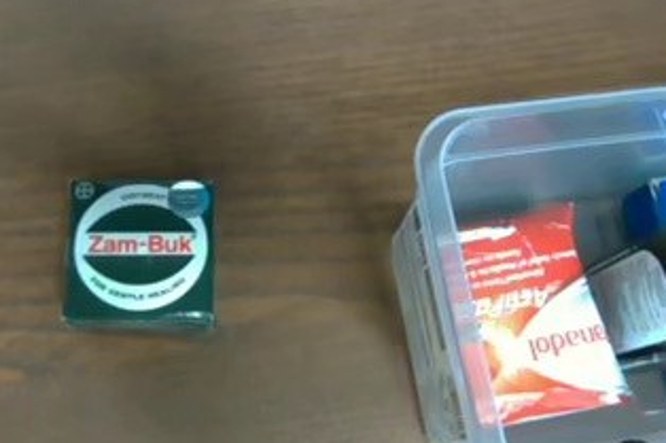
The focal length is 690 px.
(1) To get the red ActiFast packet over to the small green Zam-Buk box seen at (x=138, y=249), would it have to go right or left in the image?
Solution: left
(2) In terms of the image's left and right, which way does the container seen at (x=512, y=157) go to reach the small green Zam-Buk box seen at (x=138, y=249)?
Solution: left
(3) Would a finger opening of 9 cm be too small for the small green Zam-Buk box seen at (x=138, y=249)? (Y/N)
Solution: N
